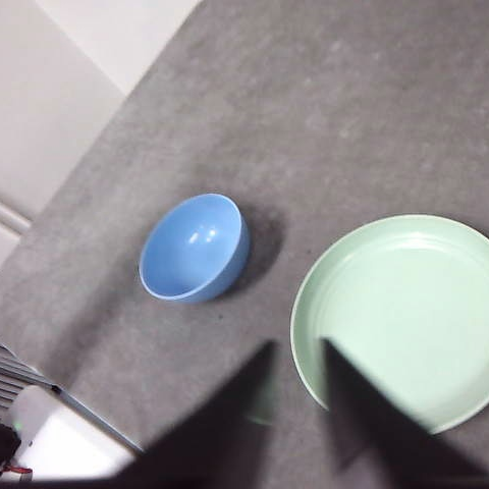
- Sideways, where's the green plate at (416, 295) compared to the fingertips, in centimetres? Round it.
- right: 11 cm
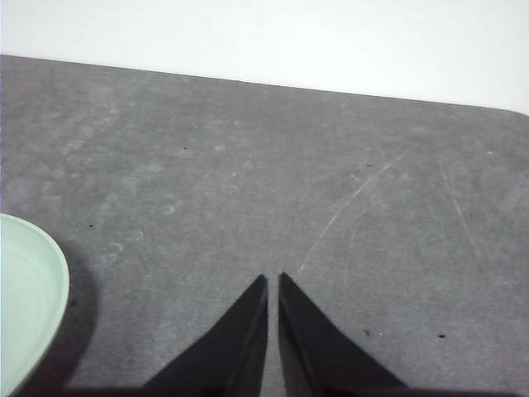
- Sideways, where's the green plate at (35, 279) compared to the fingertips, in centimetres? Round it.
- left: 16 cm
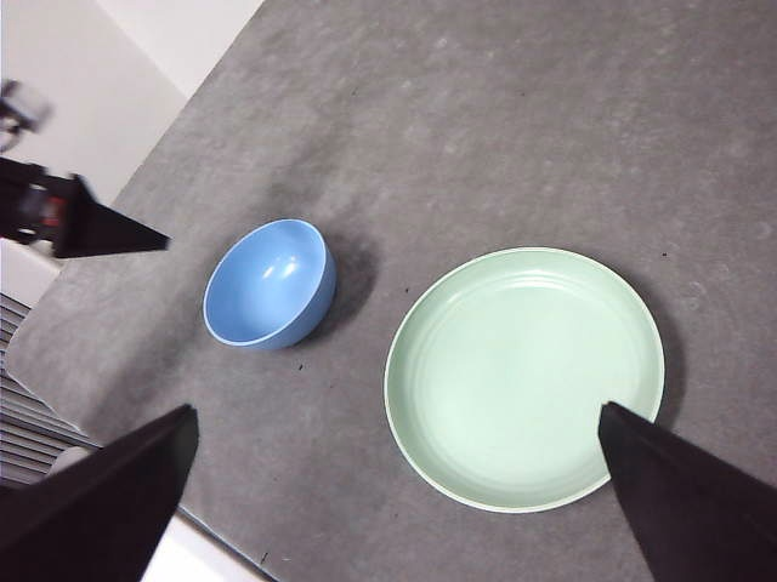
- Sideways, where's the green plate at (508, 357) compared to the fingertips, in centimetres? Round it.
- right: 8 cm
